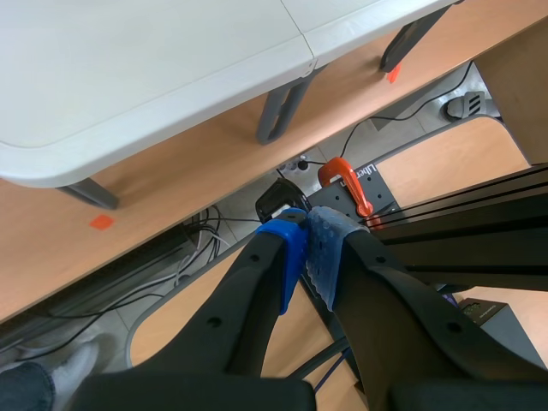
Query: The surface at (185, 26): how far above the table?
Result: Its height is 22.8 centimetres.
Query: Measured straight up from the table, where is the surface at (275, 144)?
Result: It's 0.0 centimetres up.
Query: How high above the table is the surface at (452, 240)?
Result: Its height is 25.3 centimetres.
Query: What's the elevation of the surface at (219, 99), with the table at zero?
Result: Its height is 22.1 centimetres.
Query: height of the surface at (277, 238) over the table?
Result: Its height is 37.4 centimetres.
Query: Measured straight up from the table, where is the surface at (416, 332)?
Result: Its height is 41.1 centimetres.
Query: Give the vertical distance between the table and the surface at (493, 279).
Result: It's 26.8 centimetres up.
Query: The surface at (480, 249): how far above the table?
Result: It's 27.3 centimetres up.
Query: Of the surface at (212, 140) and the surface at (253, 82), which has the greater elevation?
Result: The surface at (253, 82) is higher.
